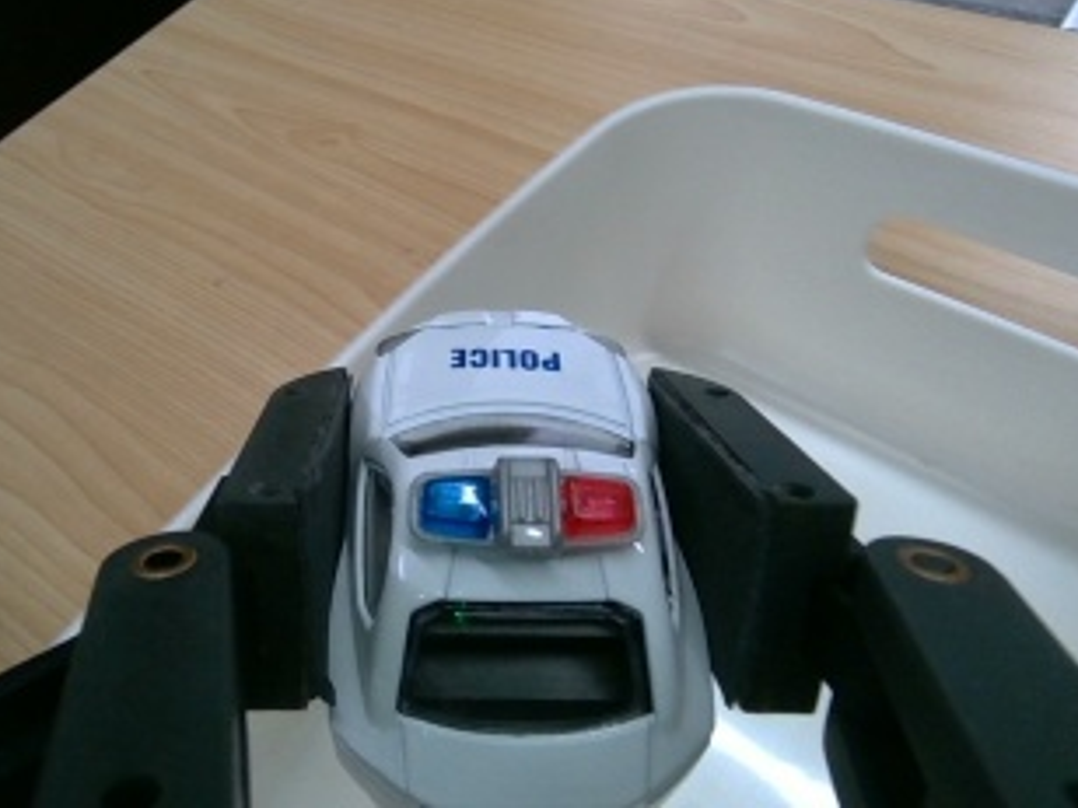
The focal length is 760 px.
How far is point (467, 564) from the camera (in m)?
0.078
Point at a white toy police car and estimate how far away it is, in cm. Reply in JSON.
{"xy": [523, 680], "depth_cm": 7.4}
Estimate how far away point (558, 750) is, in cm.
7.1
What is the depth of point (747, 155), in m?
0.196
